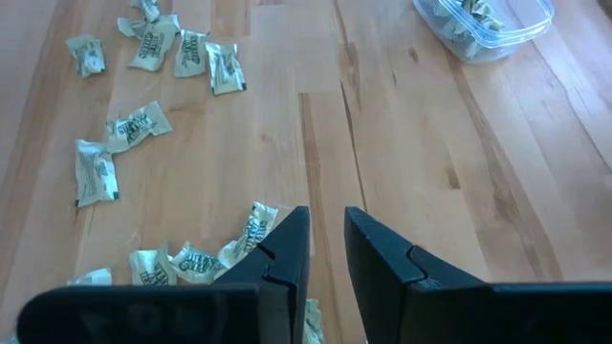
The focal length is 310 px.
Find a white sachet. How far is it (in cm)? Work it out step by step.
Location: (97, 178)
Endpoints: (75, 173), (115, 172)
Span in pixels = sqrt((115 - 75)^2 + (173 - 172)^2) = 40 px
Actual span ≈ 3.2 cm
Depth = focal length * actual span / span in pixels = 310 * 3.2 / 40 = 24.8 cm
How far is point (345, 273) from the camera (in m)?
0.232
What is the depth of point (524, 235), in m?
0.250
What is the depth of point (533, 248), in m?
0.245
